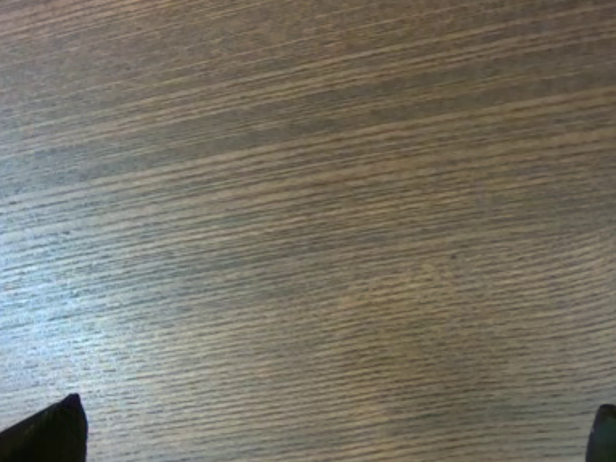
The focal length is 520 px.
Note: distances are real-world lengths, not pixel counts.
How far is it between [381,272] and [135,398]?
0.301ft

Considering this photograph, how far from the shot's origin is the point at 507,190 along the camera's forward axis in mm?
164

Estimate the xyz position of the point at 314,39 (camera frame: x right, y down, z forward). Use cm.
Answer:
(0.3, -6.5, 17.7)

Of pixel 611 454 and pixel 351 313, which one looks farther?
pixel 351 313

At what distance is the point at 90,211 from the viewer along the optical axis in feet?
0.604

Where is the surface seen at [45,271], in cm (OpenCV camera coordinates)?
(-9.0, 1.4, 18.5)

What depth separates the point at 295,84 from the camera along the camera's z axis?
0.177 meters

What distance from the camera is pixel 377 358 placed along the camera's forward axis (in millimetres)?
165

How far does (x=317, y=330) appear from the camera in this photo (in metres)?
0.169

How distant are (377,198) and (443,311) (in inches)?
1.65

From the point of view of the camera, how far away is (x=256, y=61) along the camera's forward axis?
0.180m

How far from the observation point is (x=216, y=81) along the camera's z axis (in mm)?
181

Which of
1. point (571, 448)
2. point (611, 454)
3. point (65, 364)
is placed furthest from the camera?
point (65, 364)

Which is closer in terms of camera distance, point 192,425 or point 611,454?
point 611,454

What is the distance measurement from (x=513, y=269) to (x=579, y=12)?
8.7 centimetres

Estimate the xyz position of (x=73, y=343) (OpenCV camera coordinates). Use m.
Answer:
(-0.079, 0.038, 0.181)

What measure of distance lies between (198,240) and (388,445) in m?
0.091

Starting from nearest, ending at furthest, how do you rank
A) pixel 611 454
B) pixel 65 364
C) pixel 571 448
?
1. pixel 611 454
2. pixel 571 448
3. pixel 65 364

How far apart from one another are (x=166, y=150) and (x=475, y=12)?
0.372 ft

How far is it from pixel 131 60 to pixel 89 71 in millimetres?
16

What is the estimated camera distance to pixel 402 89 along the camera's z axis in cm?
17.1

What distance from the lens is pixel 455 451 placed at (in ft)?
0.523

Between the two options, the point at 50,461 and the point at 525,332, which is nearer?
the point at 50,461
